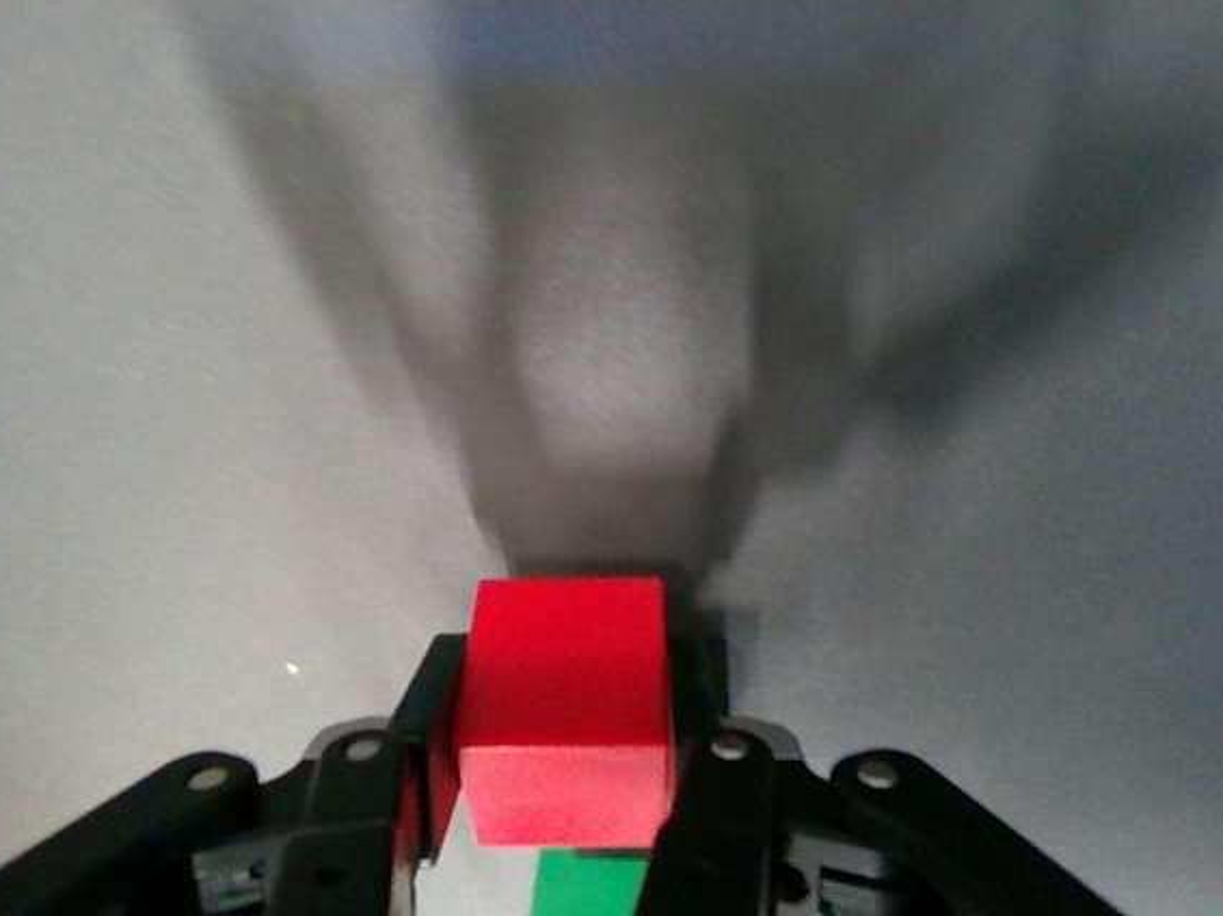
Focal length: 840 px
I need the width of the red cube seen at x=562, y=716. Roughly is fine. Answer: 35 mm
